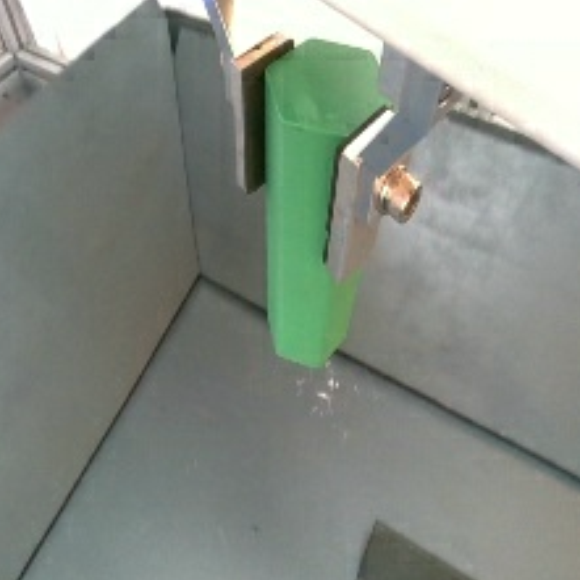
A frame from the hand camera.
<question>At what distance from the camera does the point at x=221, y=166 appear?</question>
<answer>About 45.1 centimetres</answer>
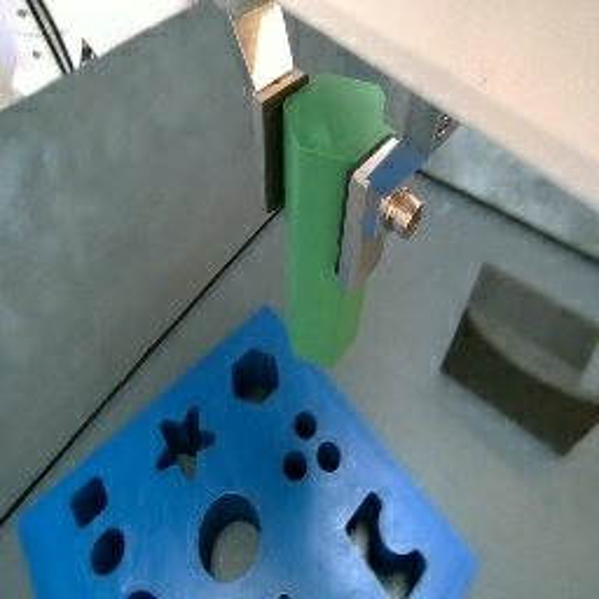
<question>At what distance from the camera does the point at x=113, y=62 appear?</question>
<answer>About 37.4 centimetres</answer>
